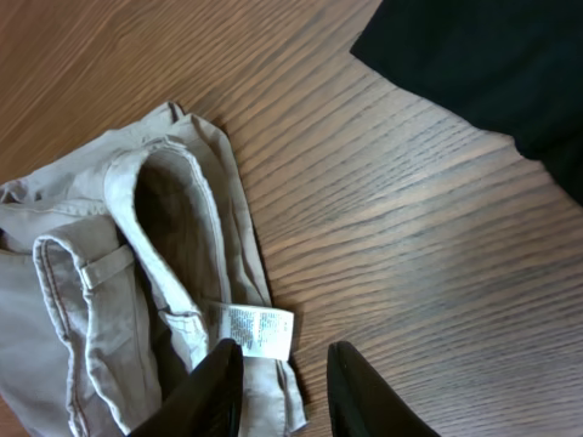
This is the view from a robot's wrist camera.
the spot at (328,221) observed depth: 260mm
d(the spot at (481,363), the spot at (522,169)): 114mm
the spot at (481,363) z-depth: 233mm
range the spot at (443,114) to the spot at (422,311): 118mm
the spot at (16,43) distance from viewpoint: 364mm
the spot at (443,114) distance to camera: 224mm
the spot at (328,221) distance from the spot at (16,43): 348mm
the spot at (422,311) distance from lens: 243mm
